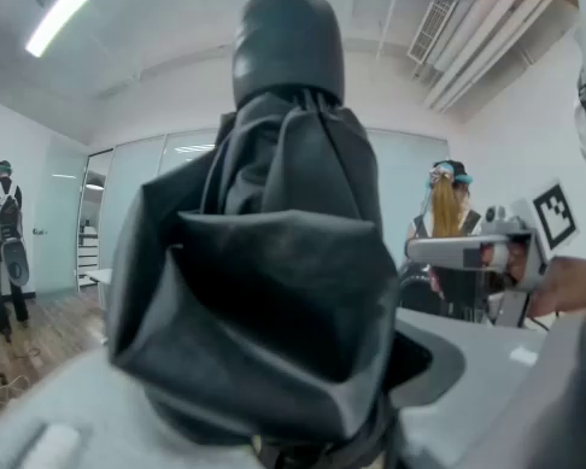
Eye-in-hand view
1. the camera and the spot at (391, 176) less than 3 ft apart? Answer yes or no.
no
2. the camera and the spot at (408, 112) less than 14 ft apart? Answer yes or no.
yes
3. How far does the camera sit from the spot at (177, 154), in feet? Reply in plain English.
The depth is 6.9 ft.
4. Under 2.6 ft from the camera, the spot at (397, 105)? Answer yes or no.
no
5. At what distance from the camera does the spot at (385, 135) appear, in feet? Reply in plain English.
It's 6.2 ft away.
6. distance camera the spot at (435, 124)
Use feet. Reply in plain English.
The camera is 6.1 ft from the spot at (435, 124).
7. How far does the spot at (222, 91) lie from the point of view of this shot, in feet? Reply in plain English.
6.8 ft.
